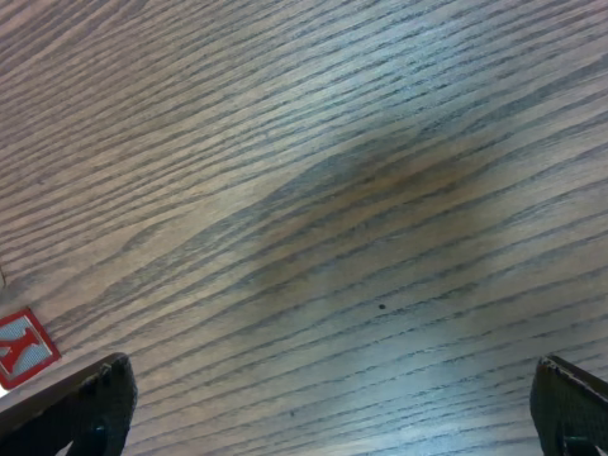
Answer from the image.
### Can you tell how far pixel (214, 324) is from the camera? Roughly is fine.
About 0.18 m

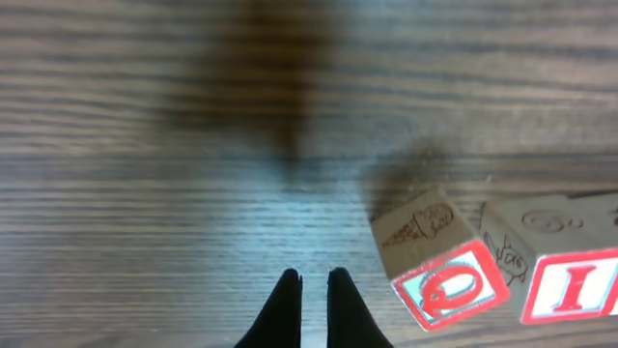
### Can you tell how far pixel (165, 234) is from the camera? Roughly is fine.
About 0.12 m

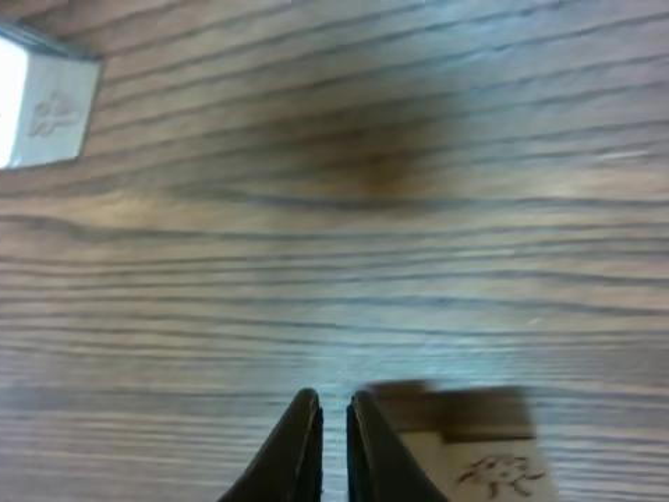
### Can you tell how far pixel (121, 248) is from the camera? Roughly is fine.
About 0.15 m

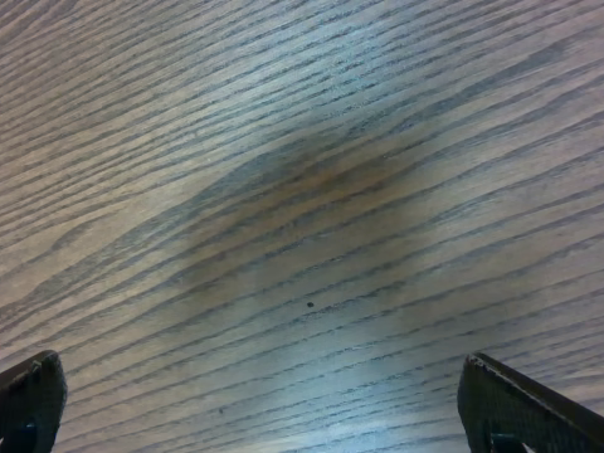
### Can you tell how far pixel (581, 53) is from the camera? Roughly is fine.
About 0.14 m

